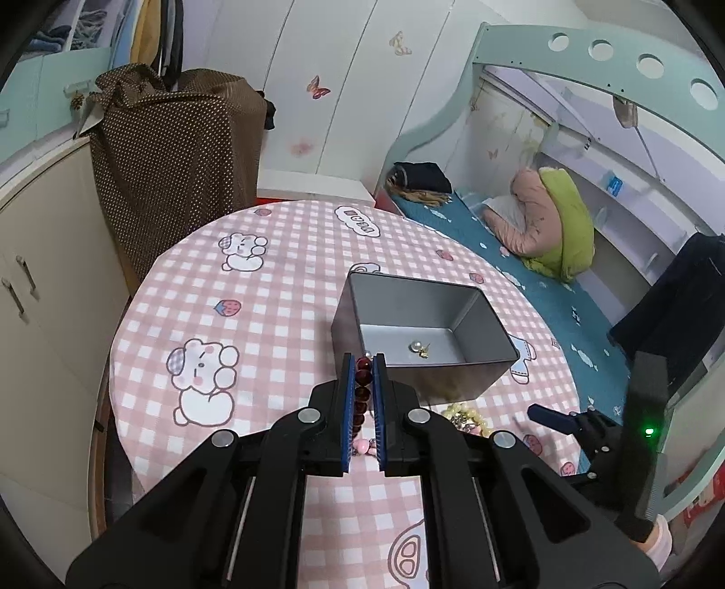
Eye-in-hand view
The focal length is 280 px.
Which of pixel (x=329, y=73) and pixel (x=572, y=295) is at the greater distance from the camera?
Pixel (x=572, y=295)
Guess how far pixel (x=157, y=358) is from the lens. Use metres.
0.183 m
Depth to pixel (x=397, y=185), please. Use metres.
1.419 m
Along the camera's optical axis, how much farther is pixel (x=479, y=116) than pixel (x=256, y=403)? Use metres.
1.201 m
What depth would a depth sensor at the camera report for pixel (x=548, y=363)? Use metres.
0.320 m
